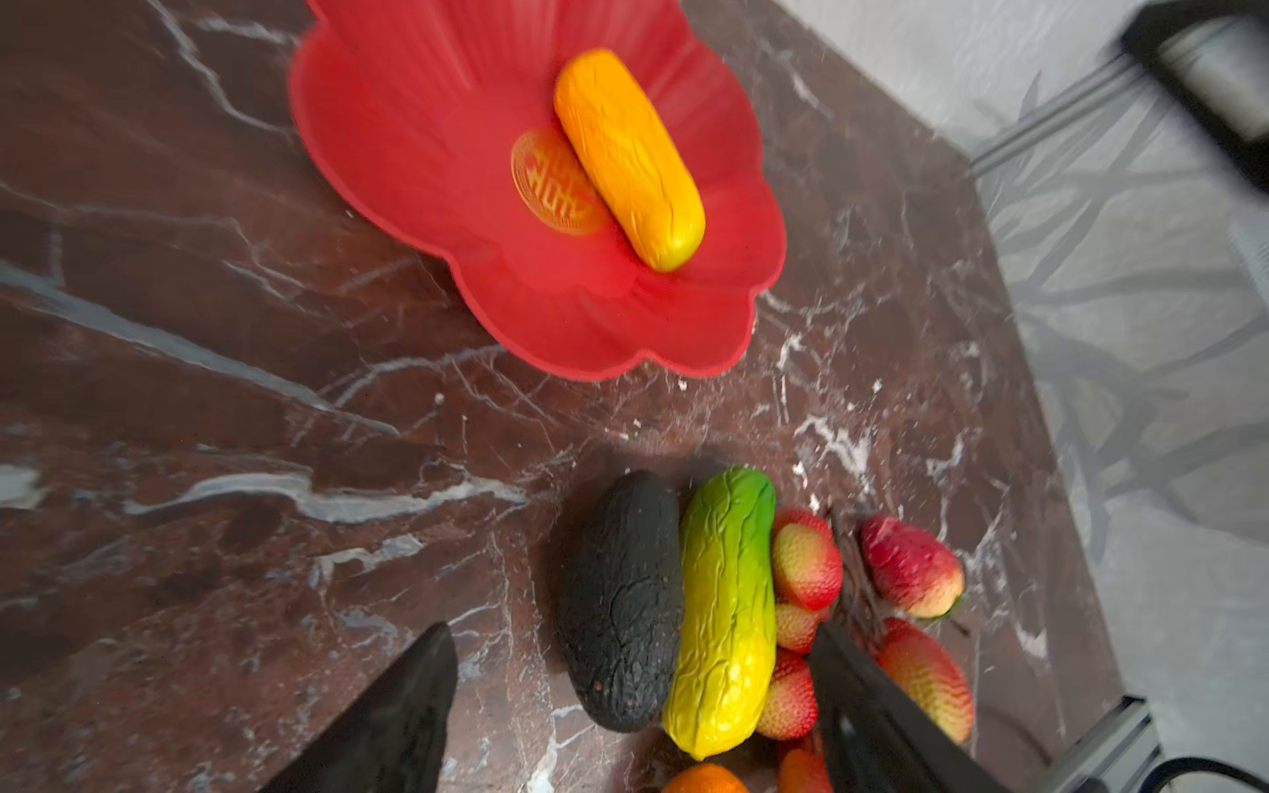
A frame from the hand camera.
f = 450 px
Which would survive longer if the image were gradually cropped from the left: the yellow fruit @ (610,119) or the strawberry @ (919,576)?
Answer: The strawberry.
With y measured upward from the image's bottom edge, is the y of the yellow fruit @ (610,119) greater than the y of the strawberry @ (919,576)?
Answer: Yes.
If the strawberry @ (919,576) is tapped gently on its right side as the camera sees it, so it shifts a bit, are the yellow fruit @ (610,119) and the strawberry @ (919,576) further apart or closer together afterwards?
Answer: Closer together.
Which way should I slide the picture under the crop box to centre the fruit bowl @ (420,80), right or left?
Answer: Right.
